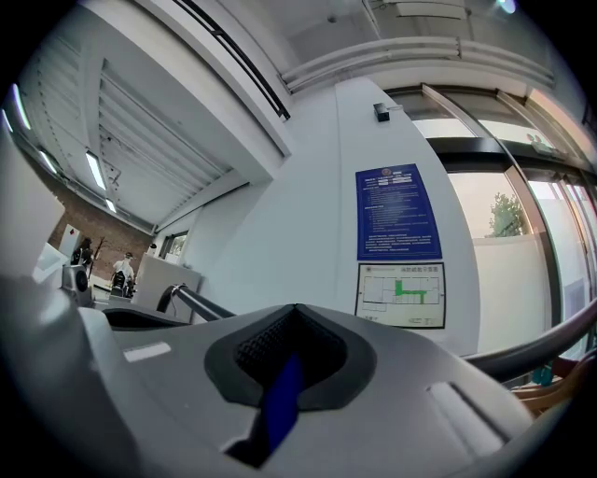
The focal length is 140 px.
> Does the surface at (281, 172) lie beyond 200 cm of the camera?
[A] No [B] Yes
[A]
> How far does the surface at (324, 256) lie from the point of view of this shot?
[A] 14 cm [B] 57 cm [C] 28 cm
[B]
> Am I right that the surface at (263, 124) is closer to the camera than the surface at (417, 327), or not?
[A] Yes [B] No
[B]
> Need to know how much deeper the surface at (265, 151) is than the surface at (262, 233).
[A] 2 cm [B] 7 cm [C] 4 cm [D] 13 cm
[D]
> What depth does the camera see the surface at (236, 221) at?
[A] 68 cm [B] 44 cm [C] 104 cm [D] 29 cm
[C]
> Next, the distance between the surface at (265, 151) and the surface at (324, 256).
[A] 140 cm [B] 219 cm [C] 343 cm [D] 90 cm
[D]
